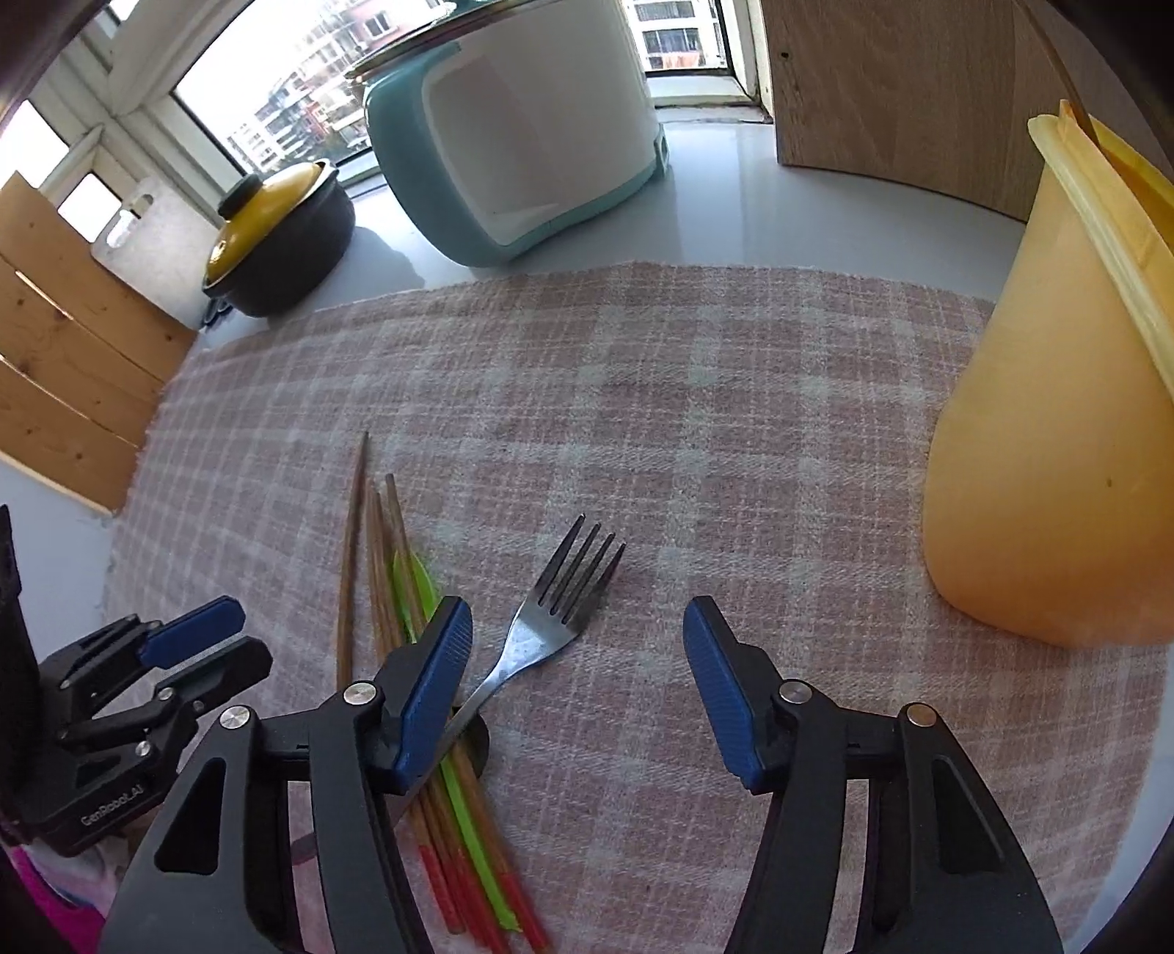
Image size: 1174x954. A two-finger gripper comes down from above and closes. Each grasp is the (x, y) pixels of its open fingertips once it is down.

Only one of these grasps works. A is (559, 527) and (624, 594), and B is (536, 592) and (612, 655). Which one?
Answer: A

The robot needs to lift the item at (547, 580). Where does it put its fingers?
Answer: [[539, 525], [643, 605]]

